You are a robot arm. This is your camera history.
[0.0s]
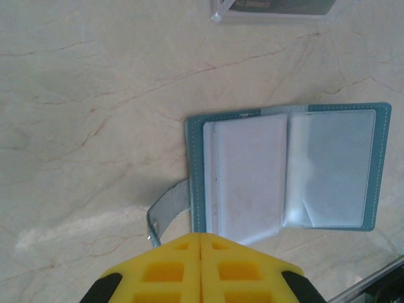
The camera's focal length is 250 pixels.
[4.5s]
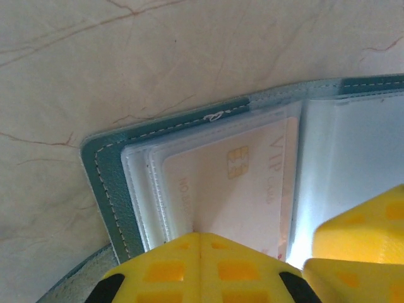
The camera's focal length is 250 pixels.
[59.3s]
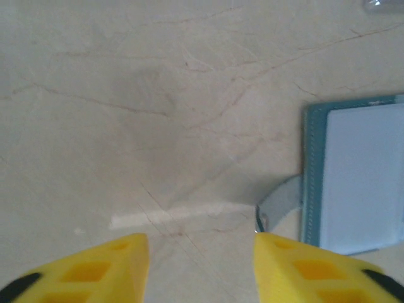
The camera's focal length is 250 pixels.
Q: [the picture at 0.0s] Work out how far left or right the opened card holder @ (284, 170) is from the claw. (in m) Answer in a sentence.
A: It's 0.065m to the right.
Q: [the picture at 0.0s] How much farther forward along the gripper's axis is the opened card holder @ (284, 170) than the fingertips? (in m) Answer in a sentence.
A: That'd be 0.096m.
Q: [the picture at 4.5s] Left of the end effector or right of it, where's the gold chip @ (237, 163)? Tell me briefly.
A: Right for the gold chip @ (237, 163).
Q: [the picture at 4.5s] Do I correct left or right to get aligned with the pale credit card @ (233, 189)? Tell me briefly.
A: Easy: right.
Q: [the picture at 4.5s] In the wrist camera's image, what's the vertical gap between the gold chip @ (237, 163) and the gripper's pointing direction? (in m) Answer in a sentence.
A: Nudge it 0.031m up.
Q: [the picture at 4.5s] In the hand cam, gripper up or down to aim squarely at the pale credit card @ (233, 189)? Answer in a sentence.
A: Go up.
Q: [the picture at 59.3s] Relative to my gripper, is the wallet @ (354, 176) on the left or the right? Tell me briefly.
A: Easy: right.
